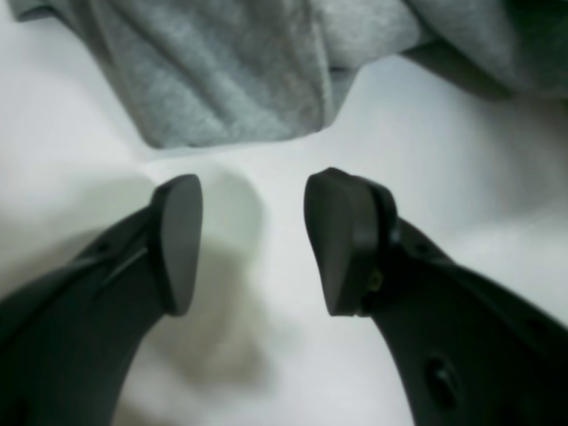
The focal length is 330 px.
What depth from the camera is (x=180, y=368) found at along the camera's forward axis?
12.9 cm

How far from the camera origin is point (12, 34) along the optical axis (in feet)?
0.450

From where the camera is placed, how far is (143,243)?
8.3cm

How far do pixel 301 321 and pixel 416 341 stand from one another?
7.3cm

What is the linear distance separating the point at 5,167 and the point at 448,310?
159mm

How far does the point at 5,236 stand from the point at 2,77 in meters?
0.069

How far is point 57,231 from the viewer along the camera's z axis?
0.124 metres

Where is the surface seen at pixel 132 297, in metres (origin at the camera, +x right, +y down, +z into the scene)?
(-0.038, 0.021, 0.081)

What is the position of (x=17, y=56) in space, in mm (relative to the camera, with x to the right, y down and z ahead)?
(-115, -68, 136)

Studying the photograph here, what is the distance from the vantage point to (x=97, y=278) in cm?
6.9

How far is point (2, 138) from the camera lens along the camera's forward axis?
126 millimetres

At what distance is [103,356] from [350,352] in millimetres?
107

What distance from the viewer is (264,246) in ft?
0.489

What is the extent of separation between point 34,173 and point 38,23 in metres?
0.072

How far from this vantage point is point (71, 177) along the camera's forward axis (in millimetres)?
131

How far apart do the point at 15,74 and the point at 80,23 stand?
37 millimetres

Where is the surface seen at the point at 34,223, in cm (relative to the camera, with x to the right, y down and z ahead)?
(-9.7, 0.4, 12.2)

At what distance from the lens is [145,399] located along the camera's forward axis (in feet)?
0.404
